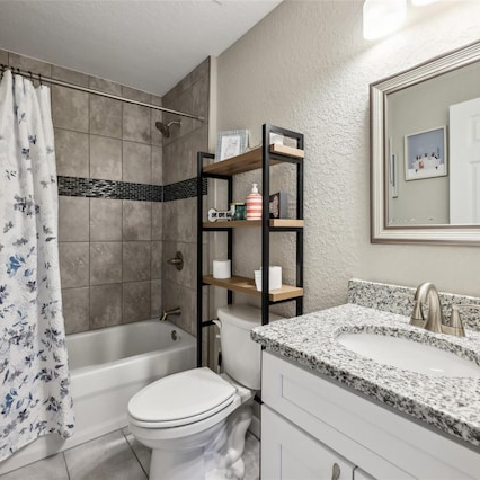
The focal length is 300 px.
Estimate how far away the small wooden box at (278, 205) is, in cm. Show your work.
Edges: (278, 192), (278, 218)
Actual size ≈ 12.5 cm
Size in pixels = 218 - 192 = 26 px
Depth = focal length * actual size / size in pixels = 300 * 12.5 / 26 = 144.2 cm
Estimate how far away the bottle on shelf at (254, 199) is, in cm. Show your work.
Edges: (254, 183), (254, 220)
Actual size ≈ 17.6 cm
Size in pixels = 220 - 183 = 37 px
Depth = focal length * actual size / size in pixels = 300 * 17.6 / 37 = 142.7 cm
